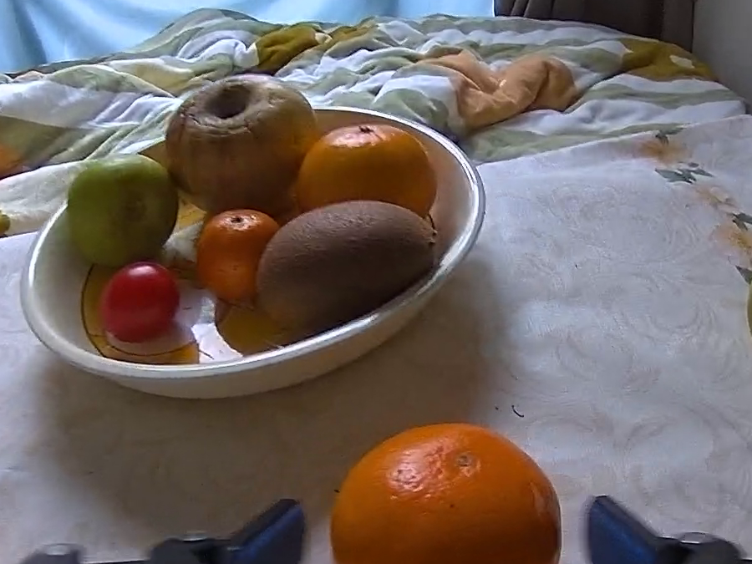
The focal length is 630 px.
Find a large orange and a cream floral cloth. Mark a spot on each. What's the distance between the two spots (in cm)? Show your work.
Large orange: at (447, 530), depth ≈ 12.6 cm
Cream floral cloth: at (571, 304), depth ≈ 24.7 cm
Offset in the image plane ≈ 7.8 cm
Depth offset = 24.7 - 12.6 = 12.1 cm
Total distance = √(offset in the image plane² + depth offset²) = √(7.8² + 12.1²) = 14.4 cm
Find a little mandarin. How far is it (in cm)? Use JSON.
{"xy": [232, 254], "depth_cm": 22.1}
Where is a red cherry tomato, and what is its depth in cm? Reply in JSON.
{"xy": [138, 302], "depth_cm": 21.0}
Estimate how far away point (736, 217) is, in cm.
29.6
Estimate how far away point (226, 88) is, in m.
0.25
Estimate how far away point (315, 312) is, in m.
0.20
